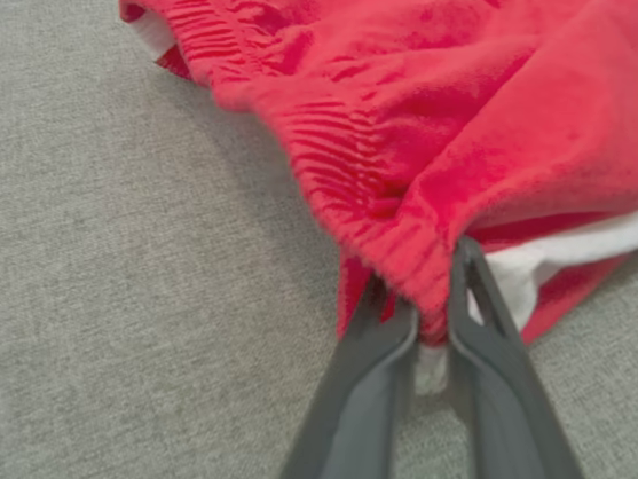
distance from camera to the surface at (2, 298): 16 cm
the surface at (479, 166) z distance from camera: 12 cm
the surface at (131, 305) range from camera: 16 cm
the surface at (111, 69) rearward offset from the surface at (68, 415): 9 cm
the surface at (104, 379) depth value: 15 cm
